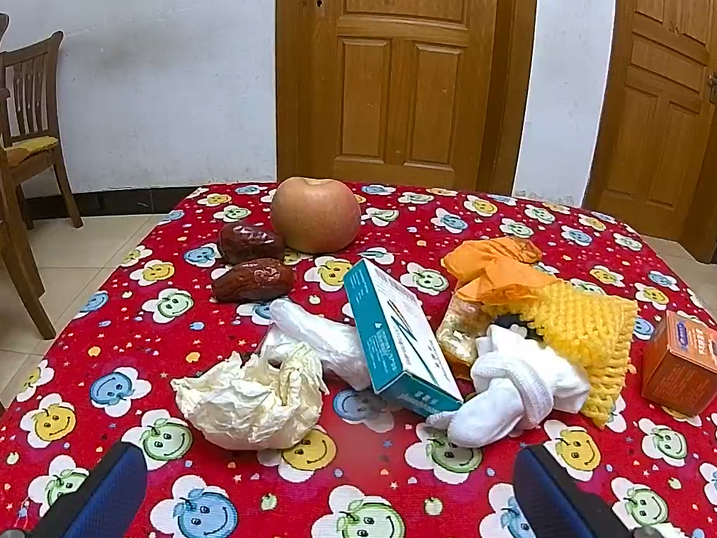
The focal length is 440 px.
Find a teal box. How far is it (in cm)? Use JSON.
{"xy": [411, 375], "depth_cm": 19.2}
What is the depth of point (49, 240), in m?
1.654
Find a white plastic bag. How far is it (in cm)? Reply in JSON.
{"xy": [246, 407], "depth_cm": 17.2}
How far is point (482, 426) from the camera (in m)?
0.185
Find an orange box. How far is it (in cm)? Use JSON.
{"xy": [683, 368], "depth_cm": 20.3}
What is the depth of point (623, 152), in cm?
166.2
